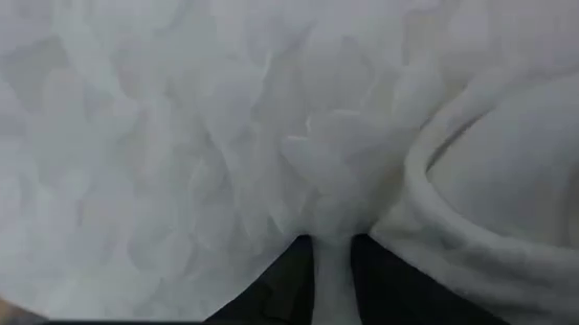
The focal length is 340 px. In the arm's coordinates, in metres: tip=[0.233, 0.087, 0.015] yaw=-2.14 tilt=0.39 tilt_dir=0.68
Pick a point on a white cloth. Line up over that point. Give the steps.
White cloth: at (192, 128)
Spot straight below the gripper: (335, 246)
Error right in the picture: about -0.051 m
Error up in the picture: about 0.036 m
Picture right, in the arm's axes = (cos(yaw), sin(yaw)) = (cos(-2.14), sin(-2.14)) = (-0.539, -0.842)
Picture up, in the arm's axes = (-sin(yaw), cos(yaw)) = (0.842, -0.539)
Move = error right * picture right + error up * picture up = -0.051 * (-0.539, -0.842) + 0.036 * (0.842, -0.539) = (0.058, 0.024) m
New position = tip + move = (0.233, 0.087) + (0.058, 0.024) = (0.291, 0.111) m
Distance to move = sqrt(0.058^2 + 0.024^2) = 0.063 m
Already lined up (within 0.02 m)? 0.063 >= 0.02, so no
